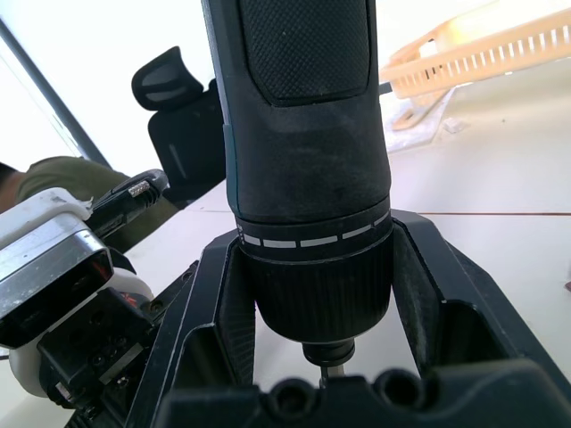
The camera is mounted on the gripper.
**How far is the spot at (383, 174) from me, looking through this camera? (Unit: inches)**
2.9 in

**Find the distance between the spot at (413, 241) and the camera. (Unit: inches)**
2.9 in

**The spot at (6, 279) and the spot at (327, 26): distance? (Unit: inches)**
4.1 in

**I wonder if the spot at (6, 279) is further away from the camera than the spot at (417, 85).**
No

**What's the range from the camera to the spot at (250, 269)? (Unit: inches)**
3.2 in

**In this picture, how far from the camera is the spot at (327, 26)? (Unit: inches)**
2.4 in

